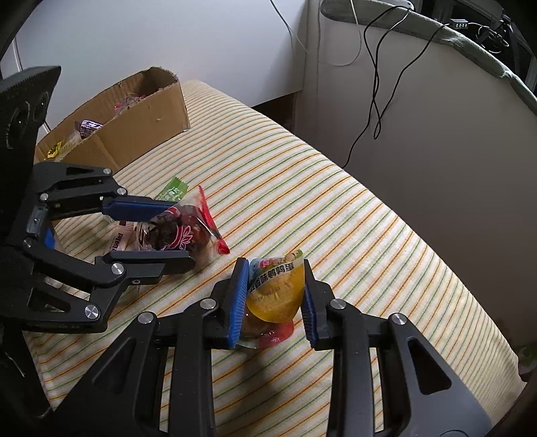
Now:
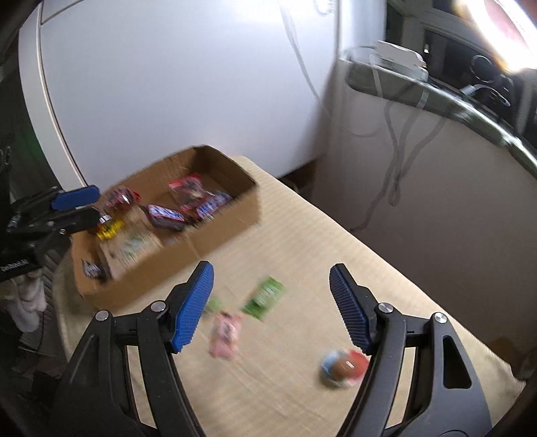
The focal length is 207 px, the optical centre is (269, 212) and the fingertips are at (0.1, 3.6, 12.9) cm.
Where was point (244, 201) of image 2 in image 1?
[157, 94]
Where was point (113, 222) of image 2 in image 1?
[55, 145]
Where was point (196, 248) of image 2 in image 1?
[111, 154]
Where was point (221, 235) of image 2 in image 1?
[139, 141]
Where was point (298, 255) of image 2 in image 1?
[221, 155]
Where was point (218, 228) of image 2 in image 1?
[131, 127]
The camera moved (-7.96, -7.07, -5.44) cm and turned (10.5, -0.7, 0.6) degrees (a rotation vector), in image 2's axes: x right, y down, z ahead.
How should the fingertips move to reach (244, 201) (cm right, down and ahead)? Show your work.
In image 1: (157, 94)
Lens distortion: too large to triangulate
Depth by eye ≈ 23.6 cm
Right of the camera = (x - centre x) · depth / focal length = (244 - 269) · 23.6 / 207 = -2.9 cm
Down from the camera = (y - centre y) · depth / focal length = (201 - 212) · 23.6 / 207 = -1.3 cm
Offset = (right, down, depth) - fingertips = (-2.9, -1.3, 23.6) - (0.1, 3.6, 12.9) = (-3.0, -4.9, 10.7) cm
Between the fingers? no
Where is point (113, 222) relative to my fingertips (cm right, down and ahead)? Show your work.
In image 1: (55, 145)
Lens distortion: too large to triangulate
Depth by eye ≈ 22.0 cm
Right of the camera ≈ -20.9 cm
Down from the camera ≈ 1.3 cm
Offset = (right, down, depth) - fingertips = (-20.9, 1.3, 22.0) - (0.1, 3.6, 12.9) = (-21.0, -2.3, 9.1) cm
Between the fingers? no
